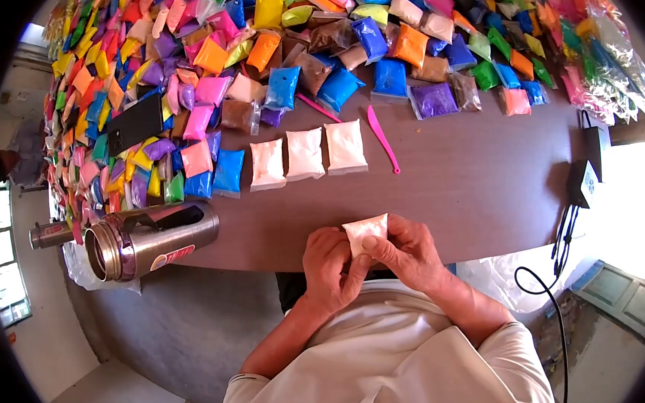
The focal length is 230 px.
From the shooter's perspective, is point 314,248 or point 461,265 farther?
point 461,265

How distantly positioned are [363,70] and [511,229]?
1.183 feet

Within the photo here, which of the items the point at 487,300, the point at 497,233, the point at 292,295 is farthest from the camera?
the point at 292,295

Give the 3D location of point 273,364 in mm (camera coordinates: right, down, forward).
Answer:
(-83, 263, 298)

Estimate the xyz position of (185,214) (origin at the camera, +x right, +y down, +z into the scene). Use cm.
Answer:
(-18.4, 1.7, 26.8)

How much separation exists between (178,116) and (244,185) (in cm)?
18.3

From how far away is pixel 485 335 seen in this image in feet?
0.850

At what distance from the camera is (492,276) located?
429 mm

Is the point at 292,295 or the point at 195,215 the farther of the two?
the point at 292,295

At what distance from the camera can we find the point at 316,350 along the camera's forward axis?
0.287 meters

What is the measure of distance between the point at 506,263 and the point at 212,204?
2.460ft

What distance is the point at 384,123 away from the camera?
1.013 ft

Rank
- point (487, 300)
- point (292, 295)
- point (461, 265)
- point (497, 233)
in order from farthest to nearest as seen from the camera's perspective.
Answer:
point (461, 265) > point (292, 295) > point (497, 233) > point (487, 300)

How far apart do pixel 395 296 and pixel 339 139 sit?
10.42 inches

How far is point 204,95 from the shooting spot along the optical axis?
311 mm

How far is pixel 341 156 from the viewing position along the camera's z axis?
0.308 metres

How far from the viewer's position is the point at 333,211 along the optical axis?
0.328m

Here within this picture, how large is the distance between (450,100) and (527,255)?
584mm

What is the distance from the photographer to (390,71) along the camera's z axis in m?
0.288

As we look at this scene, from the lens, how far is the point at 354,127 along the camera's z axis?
0.988ft

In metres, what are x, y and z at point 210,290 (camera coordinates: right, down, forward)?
(-0.646, 0.502, 1.131)

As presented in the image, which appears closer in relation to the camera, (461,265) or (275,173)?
(275,173)

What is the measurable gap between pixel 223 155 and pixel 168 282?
138.2cm
